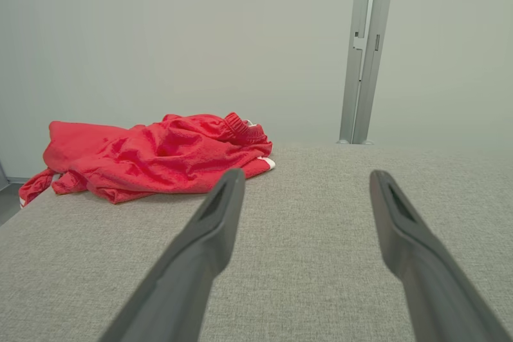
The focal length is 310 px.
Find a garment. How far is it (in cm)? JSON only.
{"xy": [170, 156], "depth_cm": 33.6}
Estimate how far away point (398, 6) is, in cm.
66.9
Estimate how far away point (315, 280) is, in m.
0.25
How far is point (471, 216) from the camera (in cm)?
32.3
